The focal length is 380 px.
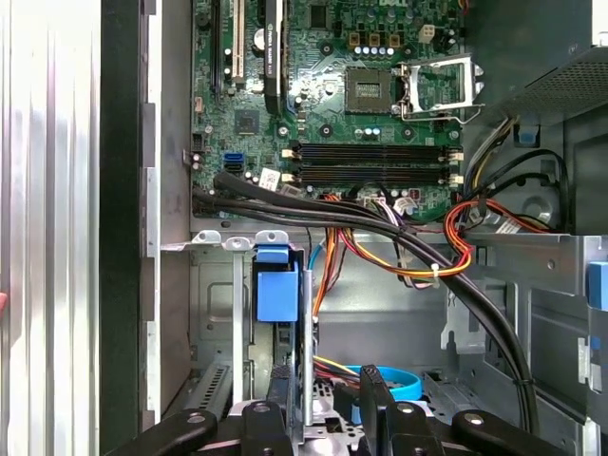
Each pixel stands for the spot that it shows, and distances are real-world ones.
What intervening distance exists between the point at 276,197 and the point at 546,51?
0.667 feet

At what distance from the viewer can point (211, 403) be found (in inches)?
10.39

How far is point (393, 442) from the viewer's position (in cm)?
9.2

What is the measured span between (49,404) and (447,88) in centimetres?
47.2

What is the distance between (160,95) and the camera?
0.616 feet

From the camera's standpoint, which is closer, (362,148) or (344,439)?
(344,439)

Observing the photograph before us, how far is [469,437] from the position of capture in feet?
0.332

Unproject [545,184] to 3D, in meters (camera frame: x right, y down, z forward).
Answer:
(0.234, -0.046, 0.360)

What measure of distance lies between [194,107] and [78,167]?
4.87 inches

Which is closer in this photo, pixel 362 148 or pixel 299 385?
pixel 299 385

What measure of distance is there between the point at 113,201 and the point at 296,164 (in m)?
0.177

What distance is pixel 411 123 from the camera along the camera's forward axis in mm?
345

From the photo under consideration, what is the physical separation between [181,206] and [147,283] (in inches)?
5.51

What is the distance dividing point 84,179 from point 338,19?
10.97 inches

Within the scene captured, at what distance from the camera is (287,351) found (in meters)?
0.205

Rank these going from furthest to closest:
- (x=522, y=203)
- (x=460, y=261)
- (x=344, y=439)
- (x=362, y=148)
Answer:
1. (x=522, y=203)
2. (x=362, y=148)
3. (x=460, y=261)
4. (x=344, y=439)

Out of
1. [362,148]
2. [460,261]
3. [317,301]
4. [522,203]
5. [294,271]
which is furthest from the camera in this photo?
[522,203]

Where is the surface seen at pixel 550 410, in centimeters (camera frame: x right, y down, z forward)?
(15.0, 10.9, 22.6)

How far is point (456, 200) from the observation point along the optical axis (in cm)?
33.9

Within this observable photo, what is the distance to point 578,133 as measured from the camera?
0.346 m

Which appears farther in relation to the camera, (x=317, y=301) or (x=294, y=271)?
(x=317, y=301)

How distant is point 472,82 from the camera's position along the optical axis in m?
0.322

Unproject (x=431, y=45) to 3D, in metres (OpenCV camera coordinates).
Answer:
(0.118, -0.174, 0.346)
